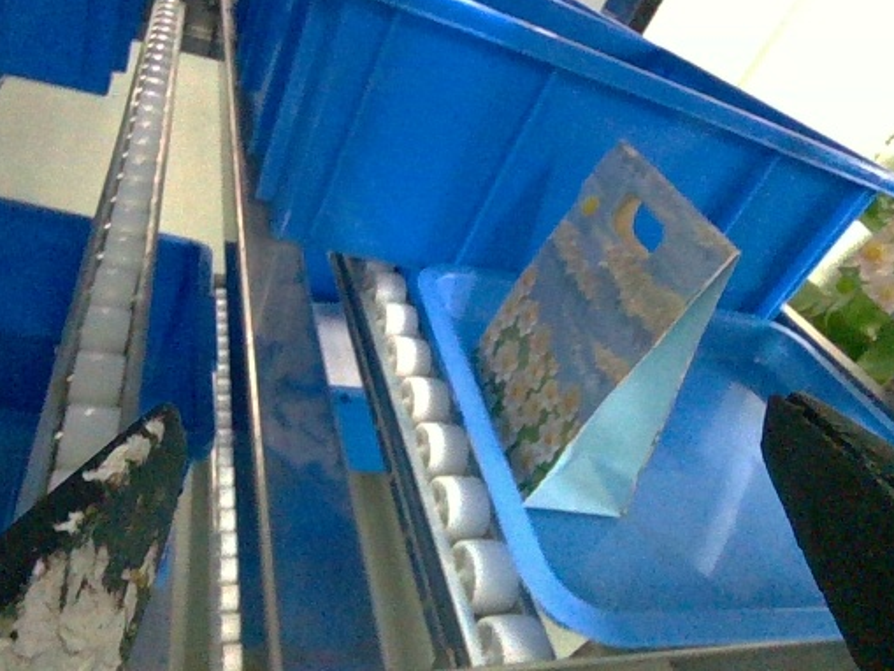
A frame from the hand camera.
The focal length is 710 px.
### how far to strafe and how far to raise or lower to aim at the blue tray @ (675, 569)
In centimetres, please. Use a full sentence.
You point straight at the blue tray @ (675, 569) after moving 11.6 cm right and 23.4 cm down.

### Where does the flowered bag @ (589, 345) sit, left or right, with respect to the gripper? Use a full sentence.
The side of the gripper that the flowered bag @ (589, 345) is on is the right.

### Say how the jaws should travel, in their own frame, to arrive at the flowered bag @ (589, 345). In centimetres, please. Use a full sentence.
The gripper should go 7.2 cm right, 13.3 cm down and 19.3 cm forward.

